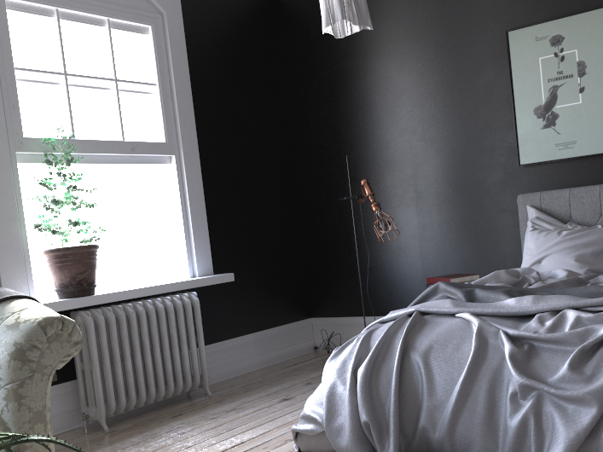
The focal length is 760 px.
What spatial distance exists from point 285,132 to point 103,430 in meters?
3.46

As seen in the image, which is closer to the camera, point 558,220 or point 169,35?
point 558,220

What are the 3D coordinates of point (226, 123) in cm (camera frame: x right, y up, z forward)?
(-66, 90, 681)

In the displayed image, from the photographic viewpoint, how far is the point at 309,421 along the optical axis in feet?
12.7

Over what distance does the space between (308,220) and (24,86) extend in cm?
304

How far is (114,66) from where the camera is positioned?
5807 mm

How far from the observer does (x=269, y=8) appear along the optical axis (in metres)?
7.42

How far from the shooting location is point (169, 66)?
6.21m

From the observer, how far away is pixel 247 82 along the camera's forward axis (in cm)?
709

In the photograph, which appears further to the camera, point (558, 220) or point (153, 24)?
point (153, 24)

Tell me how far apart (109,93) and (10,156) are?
0.99m

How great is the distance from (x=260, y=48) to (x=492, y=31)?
2.23 metres

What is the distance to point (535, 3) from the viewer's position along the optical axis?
5.91m

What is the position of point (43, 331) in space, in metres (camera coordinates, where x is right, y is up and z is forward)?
(-1.12, -0.46, 3.35)

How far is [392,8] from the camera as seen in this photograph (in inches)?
264

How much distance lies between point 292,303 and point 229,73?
86.5 inches

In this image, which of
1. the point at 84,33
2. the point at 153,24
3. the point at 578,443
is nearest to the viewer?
the point at 578,443

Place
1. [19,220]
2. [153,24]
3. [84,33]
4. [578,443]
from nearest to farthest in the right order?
[578,443] < [19,220] < [84,33] < [153,24]

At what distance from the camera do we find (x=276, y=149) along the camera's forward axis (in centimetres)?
732

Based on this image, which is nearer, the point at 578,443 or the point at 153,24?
the point at 578,443

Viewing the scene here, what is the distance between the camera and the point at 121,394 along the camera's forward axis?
519 cm

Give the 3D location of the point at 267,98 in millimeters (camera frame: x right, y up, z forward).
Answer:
(-316, 1198, 7278)

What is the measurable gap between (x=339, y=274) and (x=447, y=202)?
134cm
